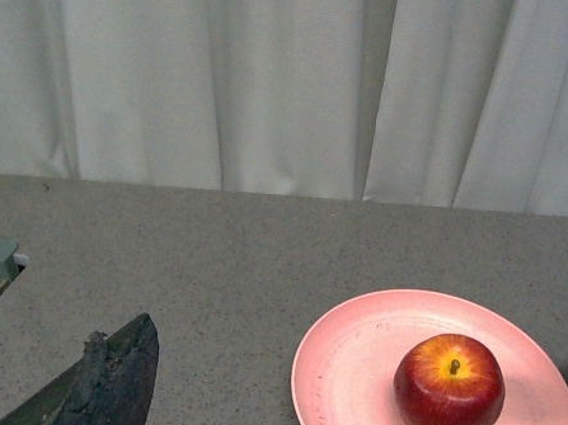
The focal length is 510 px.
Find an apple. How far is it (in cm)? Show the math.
Pixel: (449, 379)
Edge pixels: (400, 414), (499, 364)
Apparent span = √((499 − 400)² + (414 − 364)²) = 111 px
Physical span ≈ 8.0 cm
Distance from the camera = focal length × physical span / apparent span = 510 × 8.0 / 111 = 36.8 cm
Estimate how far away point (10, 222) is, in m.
0.640
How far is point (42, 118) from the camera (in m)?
0.697
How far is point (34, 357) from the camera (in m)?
0.456
